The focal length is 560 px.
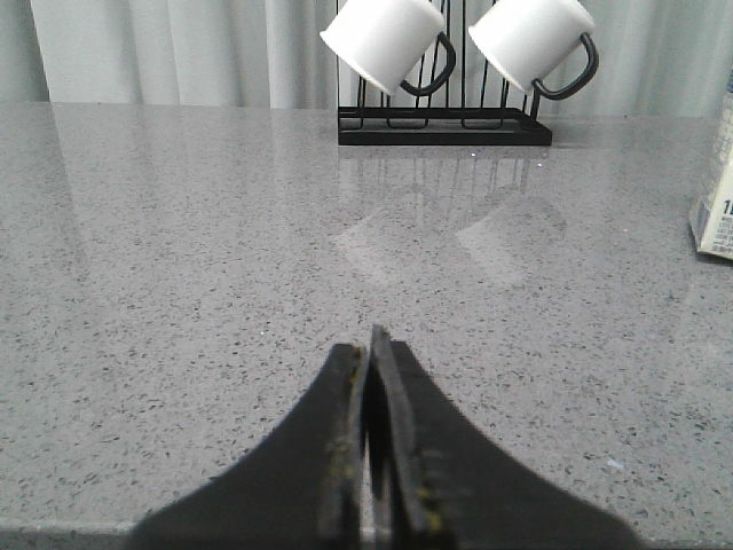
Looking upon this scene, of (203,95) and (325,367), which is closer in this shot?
(325,367)

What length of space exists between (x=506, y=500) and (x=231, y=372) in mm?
196

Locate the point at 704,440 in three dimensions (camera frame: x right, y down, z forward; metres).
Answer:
(0.126, 0.071, 0.211)

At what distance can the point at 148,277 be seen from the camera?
0.319m

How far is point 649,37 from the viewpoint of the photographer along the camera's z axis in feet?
2.372

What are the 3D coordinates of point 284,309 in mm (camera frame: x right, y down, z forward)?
(-43, 31, 290)

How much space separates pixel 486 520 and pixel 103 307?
0.897 ft

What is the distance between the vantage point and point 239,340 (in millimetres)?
264

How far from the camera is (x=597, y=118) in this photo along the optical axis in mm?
743

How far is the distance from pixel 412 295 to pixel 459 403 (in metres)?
0.088

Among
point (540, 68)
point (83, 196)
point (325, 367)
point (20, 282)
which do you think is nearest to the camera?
point (325, 367)

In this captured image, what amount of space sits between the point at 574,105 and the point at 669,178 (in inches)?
11.17

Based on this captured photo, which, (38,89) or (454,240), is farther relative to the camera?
(38,89)

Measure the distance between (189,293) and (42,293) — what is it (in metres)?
0.077

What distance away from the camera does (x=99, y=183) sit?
1.525 feet

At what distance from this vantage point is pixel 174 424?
0.703ft

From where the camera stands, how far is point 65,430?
0.692 feet

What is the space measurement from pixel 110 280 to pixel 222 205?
4.89 inches

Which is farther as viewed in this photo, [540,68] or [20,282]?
[540,68]

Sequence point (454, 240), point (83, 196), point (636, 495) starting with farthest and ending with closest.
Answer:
1. point (83, 196)
2. point (454, 240)
3. point (636, 495)

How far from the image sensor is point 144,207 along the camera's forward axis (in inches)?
16.38

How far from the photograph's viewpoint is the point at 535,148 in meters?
0.593

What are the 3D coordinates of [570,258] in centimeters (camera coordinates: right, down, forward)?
(12.7, 0.6, 35.2)
